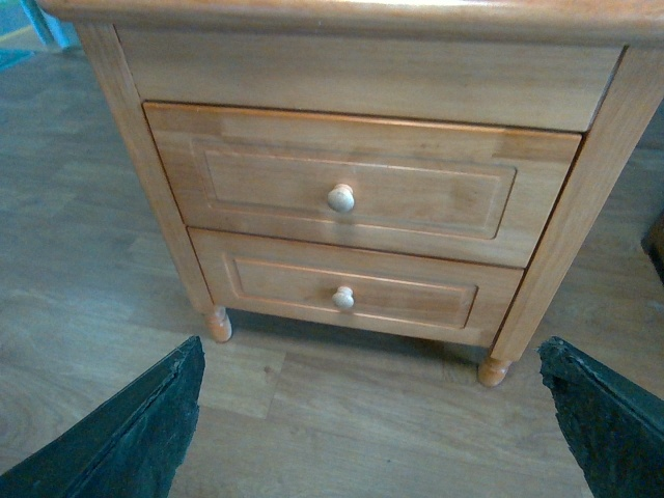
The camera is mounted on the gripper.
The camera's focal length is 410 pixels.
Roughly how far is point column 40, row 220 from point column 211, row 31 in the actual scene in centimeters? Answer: It's about 87.0 cm.
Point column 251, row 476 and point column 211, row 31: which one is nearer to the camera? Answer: Point column 211, row 31 is in front.
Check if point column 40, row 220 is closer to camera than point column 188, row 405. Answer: No.
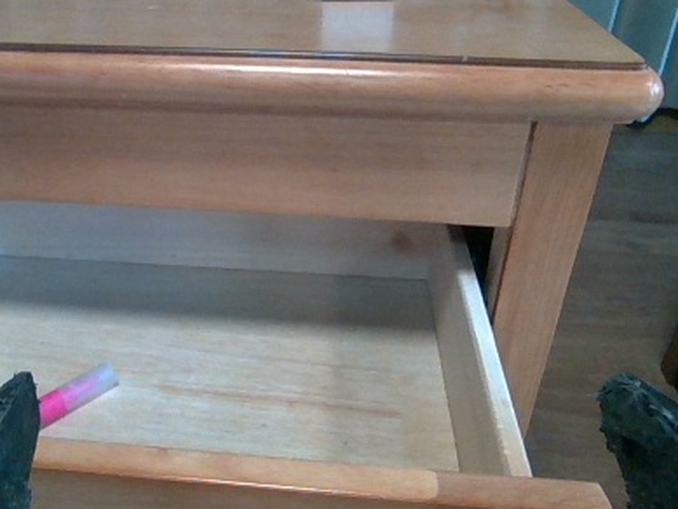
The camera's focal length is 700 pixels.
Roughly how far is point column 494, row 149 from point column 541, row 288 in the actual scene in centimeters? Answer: It's about 9.5 cm.
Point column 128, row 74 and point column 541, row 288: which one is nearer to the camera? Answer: Point column 128, row 74 is in front.
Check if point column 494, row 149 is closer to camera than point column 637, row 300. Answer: Yes.
